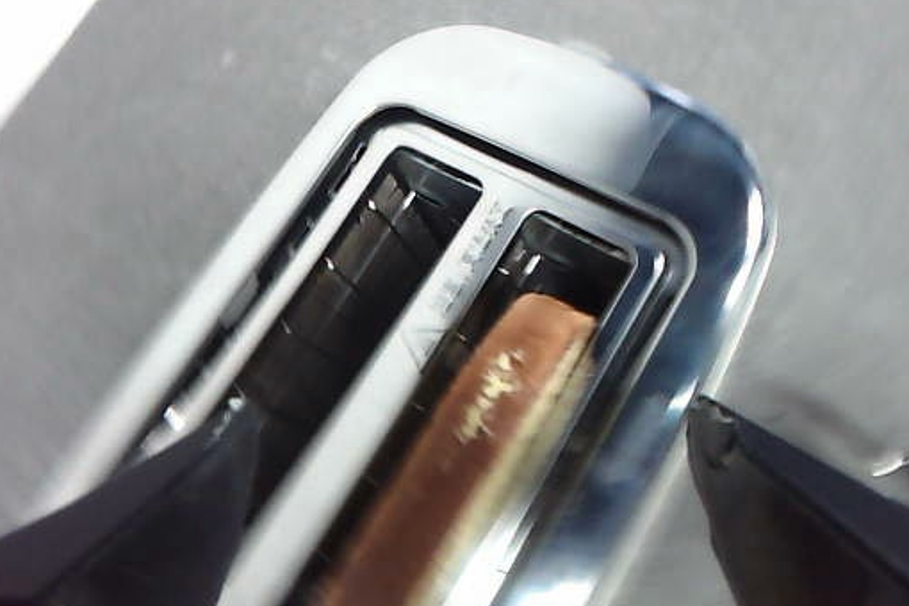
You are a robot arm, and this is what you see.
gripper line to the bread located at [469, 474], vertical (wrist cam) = 0.03 metres down
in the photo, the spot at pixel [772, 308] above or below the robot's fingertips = above
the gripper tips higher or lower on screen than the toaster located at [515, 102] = lower
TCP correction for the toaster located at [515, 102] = 0.01 metres right; 0.03 metres up
